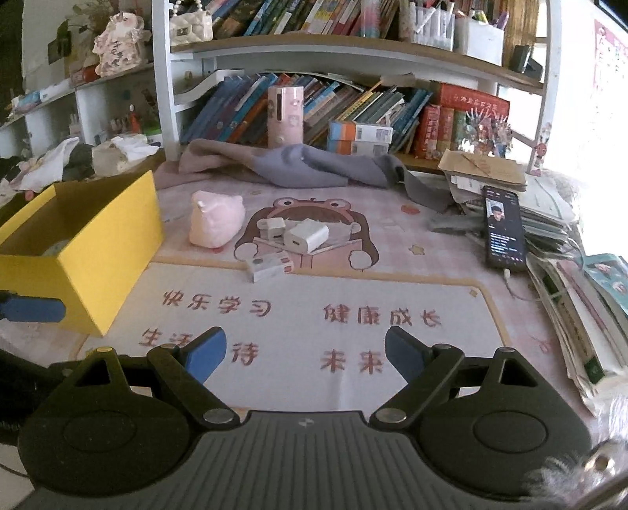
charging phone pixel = (504, 227)
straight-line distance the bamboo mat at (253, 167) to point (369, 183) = bamboo mat not visible
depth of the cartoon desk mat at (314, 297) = 0.347 meters
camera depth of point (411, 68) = 0.670 meters
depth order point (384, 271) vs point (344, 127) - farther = point (344, 127)
